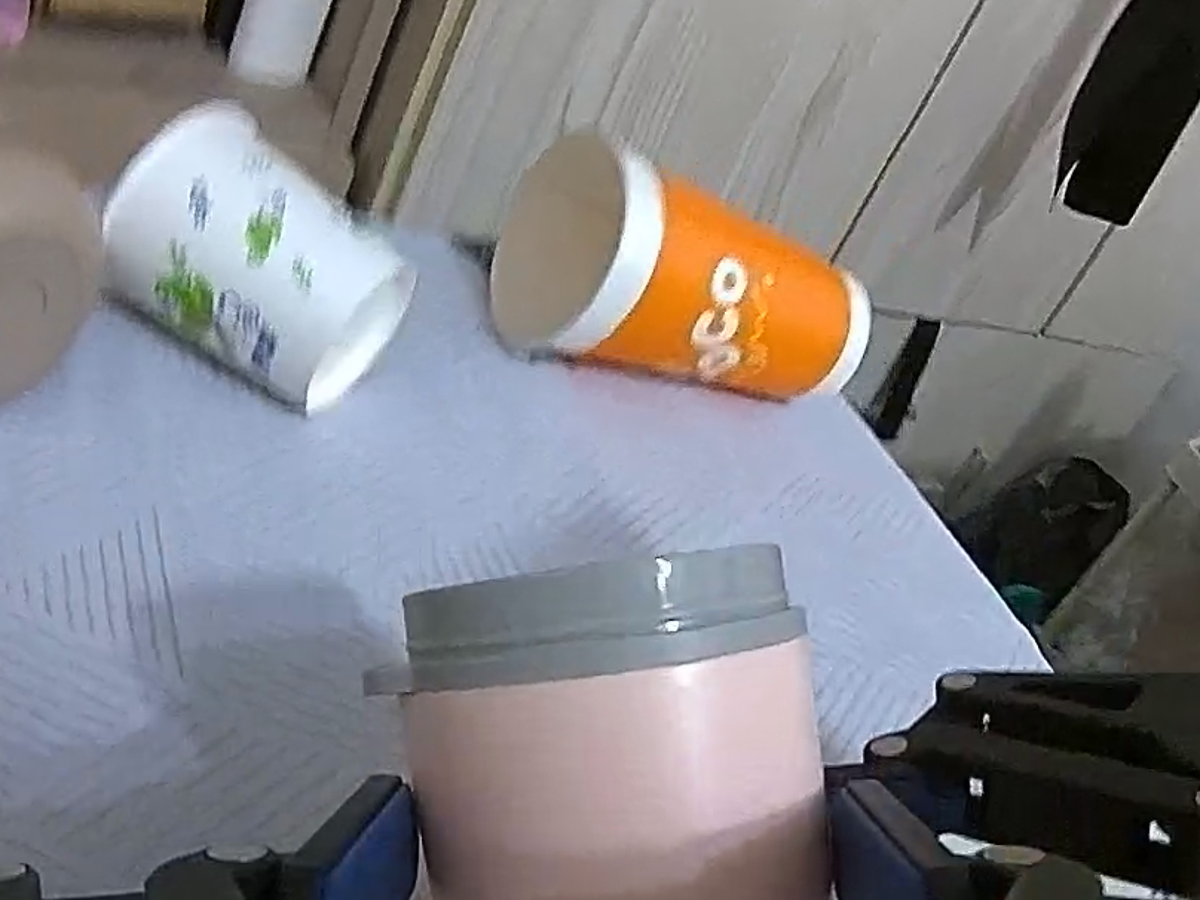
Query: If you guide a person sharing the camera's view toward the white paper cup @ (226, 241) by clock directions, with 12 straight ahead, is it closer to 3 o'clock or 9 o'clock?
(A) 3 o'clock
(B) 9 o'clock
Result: B
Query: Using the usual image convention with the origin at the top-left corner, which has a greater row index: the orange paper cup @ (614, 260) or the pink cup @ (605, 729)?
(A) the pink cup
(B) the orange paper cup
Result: A
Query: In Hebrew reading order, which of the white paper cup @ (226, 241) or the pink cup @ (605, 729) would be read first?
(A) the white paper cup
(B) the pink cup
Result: B
